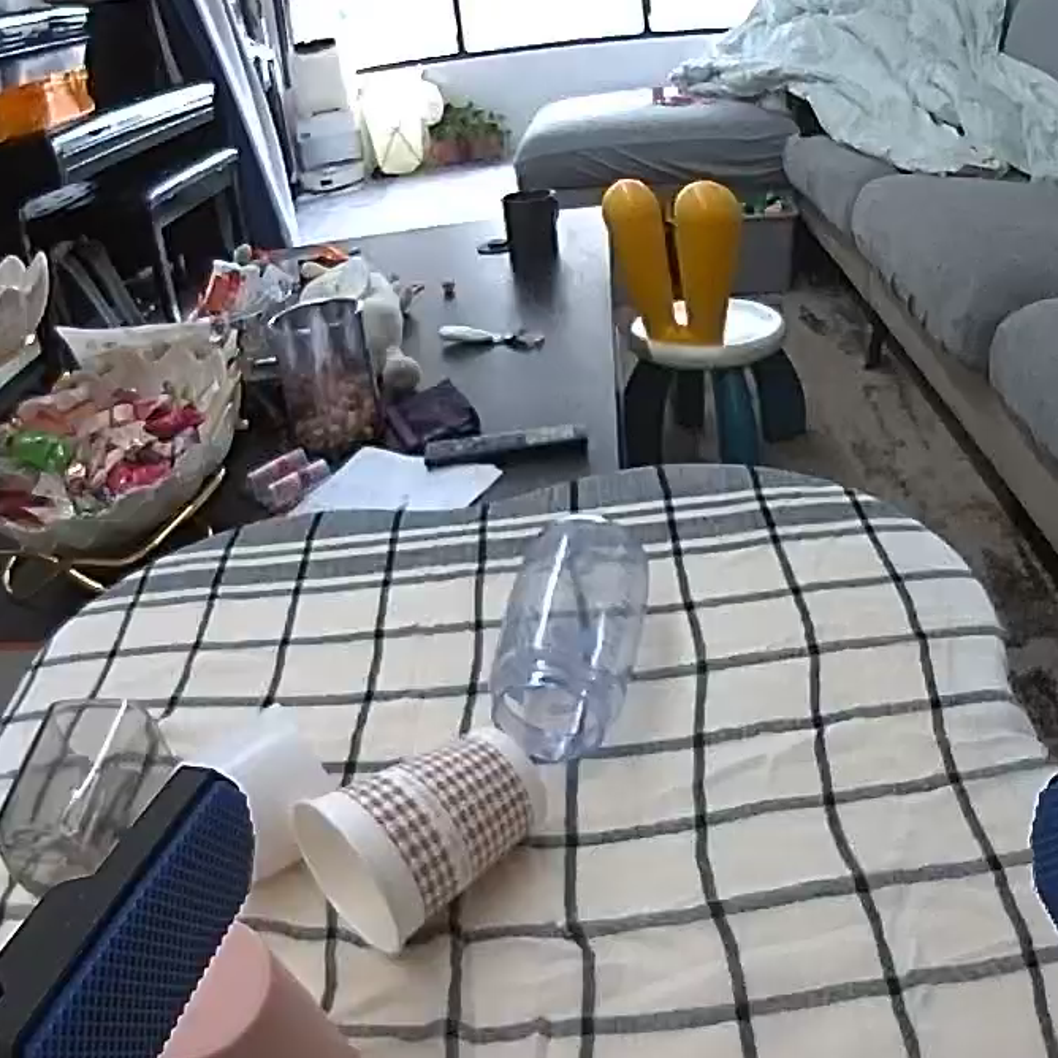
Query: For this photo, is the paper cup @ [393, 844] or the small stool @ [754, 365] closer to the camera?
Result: The paper cup.
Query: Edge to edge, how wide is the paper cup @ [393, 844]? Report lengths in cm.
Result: ~5.9 cm.
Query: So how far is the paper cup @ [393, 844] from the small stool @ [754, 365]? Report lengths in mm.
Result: ~1395 mm.
